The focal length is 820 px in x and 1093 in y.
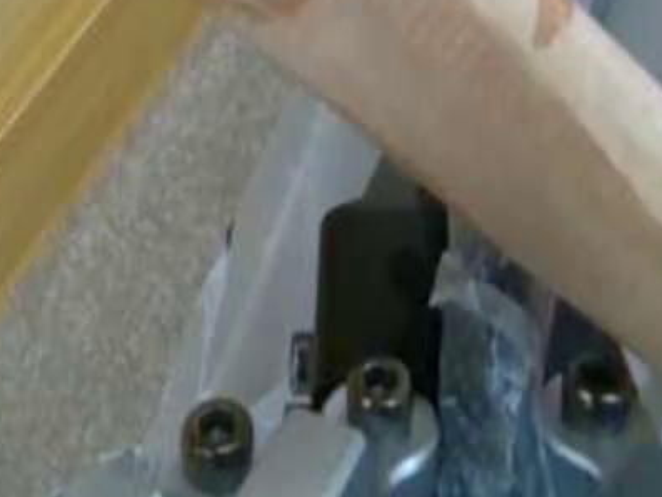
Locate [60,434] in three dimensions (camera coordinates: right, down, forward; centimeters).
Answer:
(-17.3, 8.9, 53.1)

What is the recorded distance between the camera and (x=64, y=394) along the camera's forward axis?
1.778 ft

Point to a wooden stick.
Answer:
[496,92]

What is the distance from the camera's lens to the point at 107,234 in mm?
584

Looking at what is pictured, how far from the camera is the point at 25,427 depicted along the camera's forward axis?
0.535 meters

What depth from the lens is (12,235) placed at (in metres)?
0.550

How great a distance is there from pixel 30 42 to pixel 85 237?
0.111 meters

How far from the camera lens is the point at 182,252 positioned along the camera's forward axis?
22.60 inches

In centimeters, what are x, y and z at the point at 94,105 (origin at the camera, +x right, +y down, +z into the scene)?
(-16.5, -7.5, 56.8)

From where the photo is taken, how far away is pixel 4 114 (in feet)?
1.677

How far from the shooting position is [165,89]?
0.621 meters

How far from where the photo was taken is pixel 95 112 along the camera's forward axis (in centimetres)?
57.4
